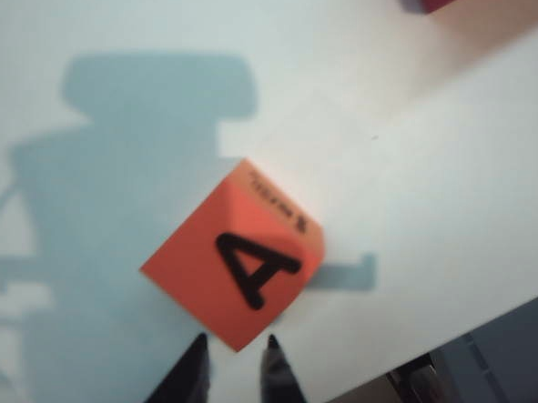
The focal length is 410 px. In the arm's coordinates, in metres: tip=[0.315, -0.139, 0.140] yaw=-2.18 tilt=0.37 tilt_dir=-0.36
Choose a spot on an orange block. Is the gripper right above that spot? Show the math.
Orange block: at (244, 255)
Where the gripper would land: (268, 263)
Offset right in the image ≈ -0.008 m
Offset up in the image ≈ 0.003 m
Image right, in the arm's axes = (cos(yaw), sin(yaw)) = (cos(-2.18), sin(-2.18)) = (-0.572, -0.820)
Image up, in the arm's axes = (-sin(yaw), cos(yaw)) = (0.820, -0.572)
Move = offset right · image right + offset up · image up = -0.008 · (-0.572, -0.820) + 0.003 · (0.820, -0.572) = (0.007, 0.005) m
Goal = tip + move = (0.315, -0.139) + (0.007, 0.005) = (0.322, -0.134) m
Length of the move = √(0.007² + 0.005²) = 0.009 m
Lined up (within 0.02 m)? 0.009 < 0.02, so yes
